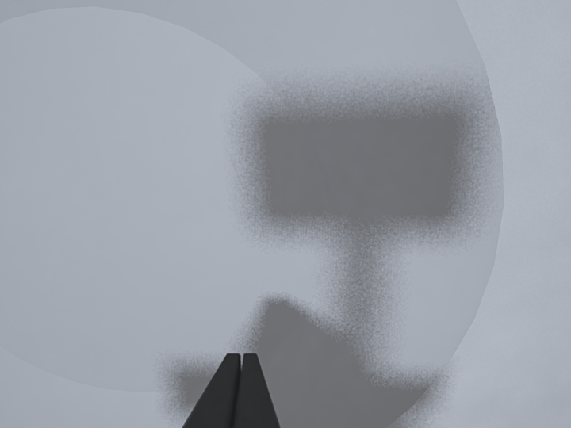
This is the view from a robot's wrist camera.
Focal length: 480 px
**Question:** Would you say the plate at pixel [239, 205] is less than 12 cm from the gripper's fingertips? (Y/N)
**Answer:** Y

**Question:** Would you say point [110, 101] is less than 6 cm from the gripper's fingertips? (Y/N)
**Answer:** N

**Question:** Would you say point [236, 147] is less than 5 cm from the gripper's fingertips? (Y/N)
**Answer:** N

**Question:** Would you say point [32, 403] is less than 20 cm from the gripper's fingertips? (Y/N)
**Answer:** Y

